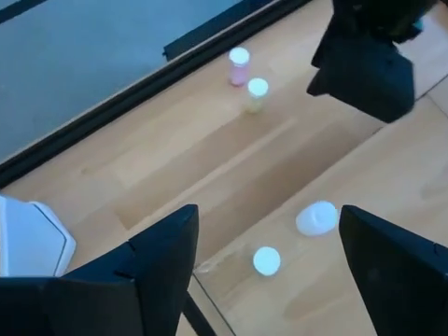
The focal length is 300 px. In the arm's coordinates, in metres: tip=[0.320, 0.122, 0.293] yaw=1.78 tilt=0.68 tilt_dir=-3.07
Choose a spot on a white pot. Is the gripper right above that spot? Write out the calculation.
White pot: pixel (5, 234)
Spot straight below the gripper: (226, 257)
Offset right in the picture ≈ -0.195 m
Offset up in the picture ≈ 0.014 m
Picture right, in the arm's axes = (cos(yaw), sin(yaw)) = (cos(1.78), sin(1.78)) = (-0.208, 0.978)
Picture up, in the arm's axes = (-sin(yaw), cos(yaw)) = (-0.978, -0.208)
Move = offset right · picture right + offset up · picture up = -0.195 · (-0.208, 0.978) + 0.014 · (-0.978, -0.208) = (0.027, -0.194) m
Target = tip + move = (0.320, 0.122) + (0.027, -0.194) = (0.347, -0.072) m
Length of the move = √(0.027² + (-0.194)²) = 0.196 m
Lined up (within 0.02 m)? 0.196 ≥ 0.02, so no
